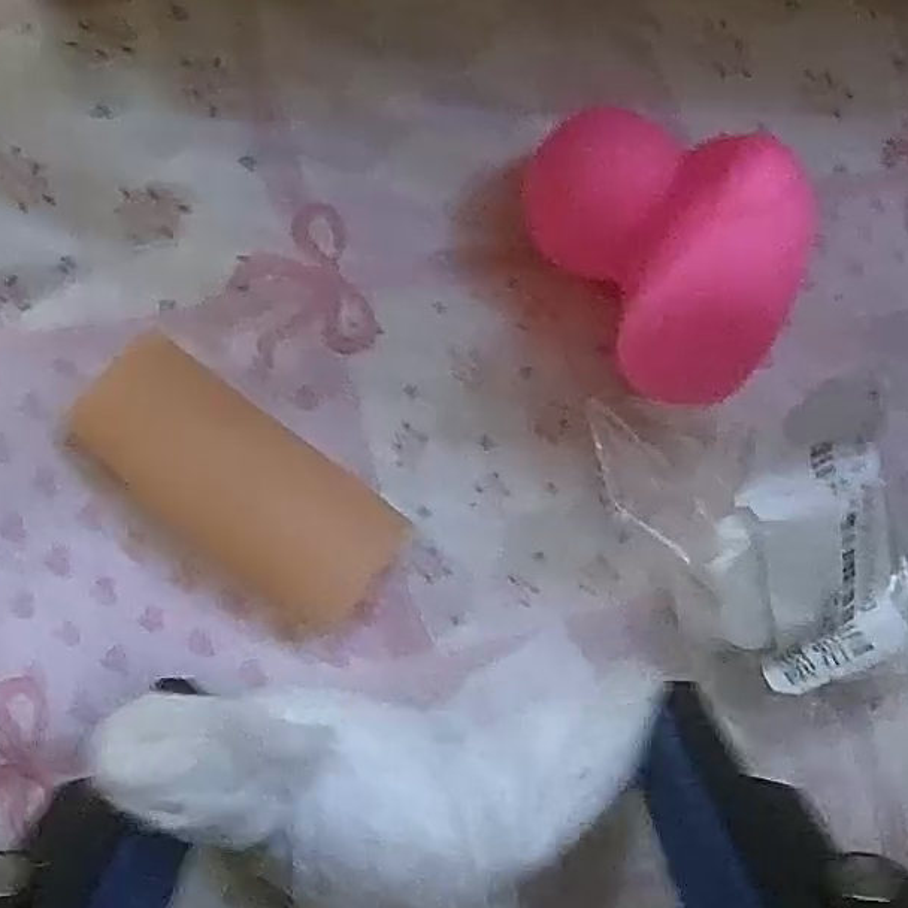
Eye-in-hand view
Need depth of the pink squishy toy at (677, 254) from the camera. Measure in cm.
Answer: 11.5 cm
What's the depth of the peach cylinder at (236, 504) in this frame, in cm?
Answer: 12.6 cm
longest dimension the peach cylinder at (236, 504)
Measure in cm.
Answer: 5.2 cm
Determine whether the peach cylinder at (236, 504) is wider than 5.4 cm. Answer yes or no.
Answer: no
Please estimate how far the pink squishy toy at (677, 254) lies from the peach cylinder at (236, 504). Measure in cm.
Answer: 6.9 cm
